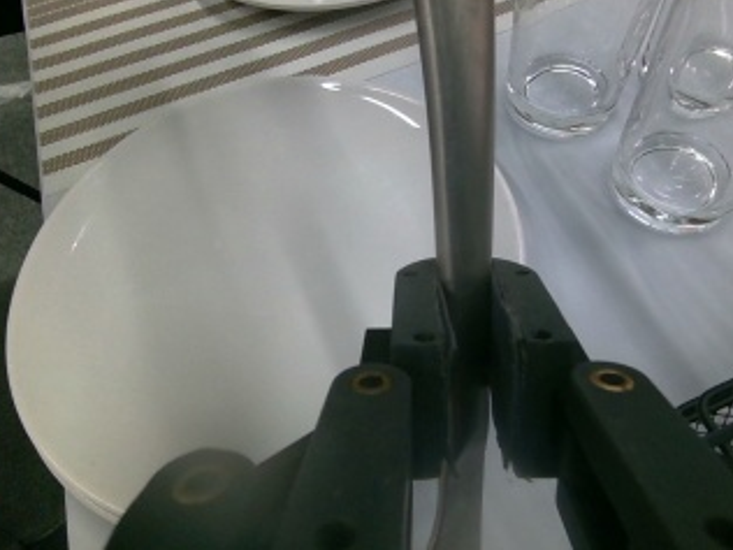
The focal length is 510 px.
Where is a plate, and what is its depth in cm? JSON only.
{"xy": [223, 247], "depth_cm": 22.3}
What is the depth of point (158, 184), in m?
0.233
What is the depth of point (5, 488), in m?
0.292
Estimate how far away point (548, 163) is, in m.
0.245
